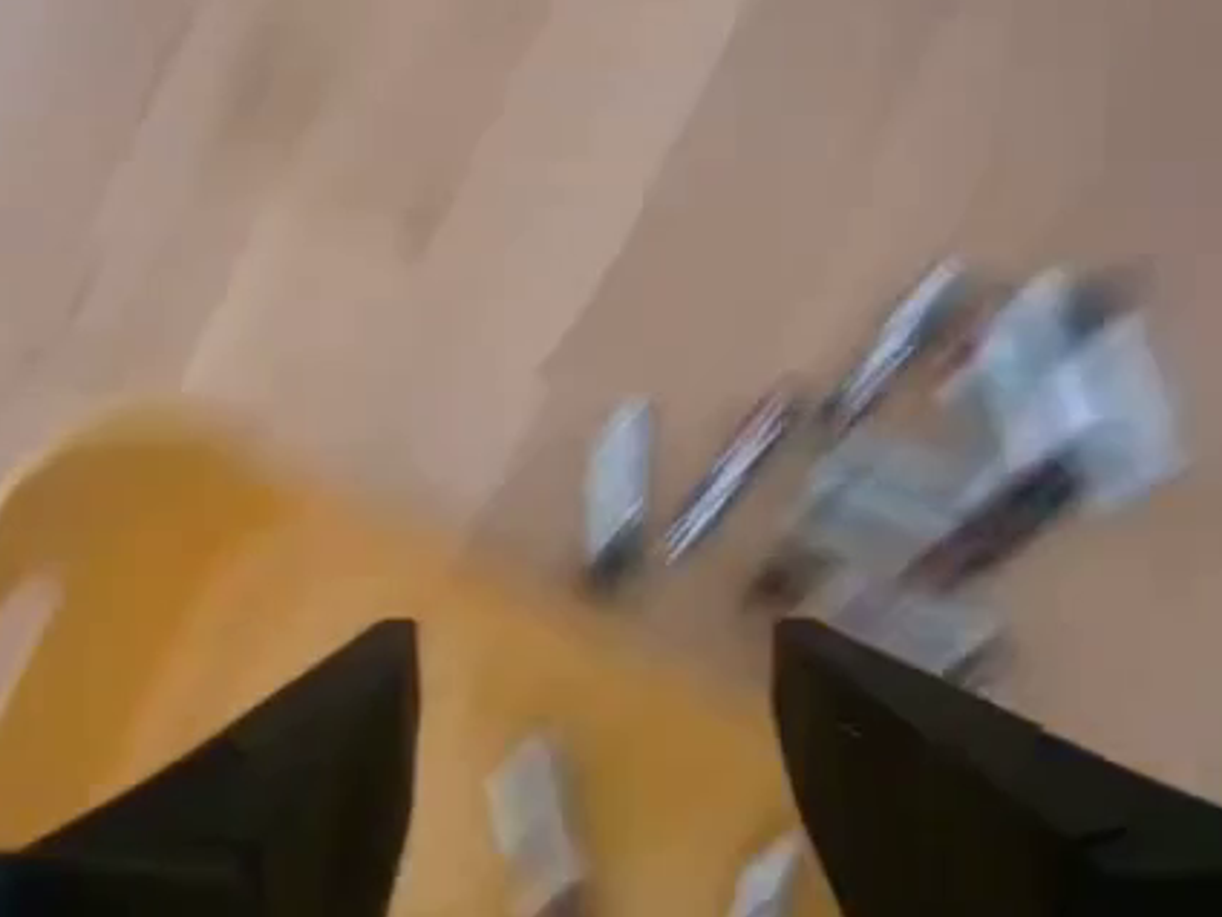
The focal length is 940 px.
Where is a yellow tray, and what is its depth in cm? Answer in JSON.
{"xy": [174, 572], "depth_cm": 23.8}
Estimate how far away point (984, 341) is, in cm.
22.7
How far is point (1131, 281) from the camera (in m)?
0.225
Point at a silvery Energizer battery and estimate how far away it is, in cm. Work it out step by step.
Position in the image: (615, 497)
Endpoints: (610, 587), (624, 400)
Size in pixels = sqrt((624 - 610)^2 + (587 - 400)^2) = 188 px
Physical size ≈ 4.8 cm
Depth = focal length * physical size / size in pixels = 940 * 4.8 / 188 = 24.0 cm
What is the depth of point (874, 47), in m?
0.237
